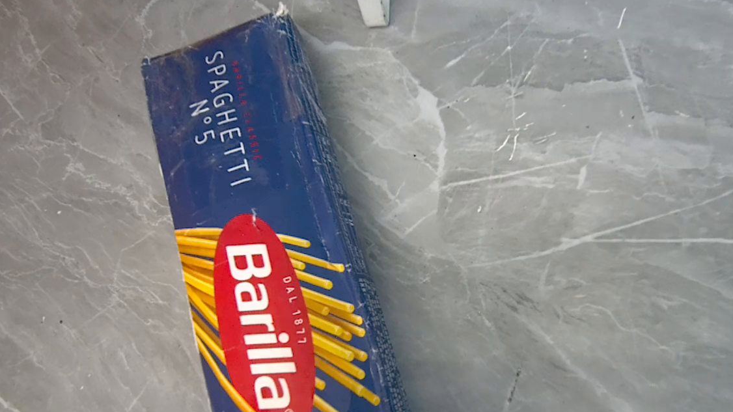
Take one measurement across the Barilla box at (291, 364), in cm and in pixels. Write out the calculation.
Actual size ≈ 6.7 cm
Opposite edges: (207, 387), (387, 339)
Size in pixels = √((387 − 207)² + (387 − 339)²) = 186 px
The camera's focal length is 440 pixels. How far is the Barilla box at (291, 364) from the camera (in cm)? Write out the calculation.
Depth = focal length × actual size ÷ size in pixels = 440 × 6.7 ÷ 186 = 15.8 cm
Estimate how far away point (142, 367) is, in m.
0.205
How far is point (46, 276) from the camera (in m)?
0.221
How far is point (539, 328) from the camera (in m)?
0.190
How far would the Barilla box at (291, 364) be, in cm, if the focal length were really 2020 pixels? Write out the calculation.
Depth = focal length × actual size ÷ size in pixels = 2020 × 6.7 ÷ 186 = 72.8 cm
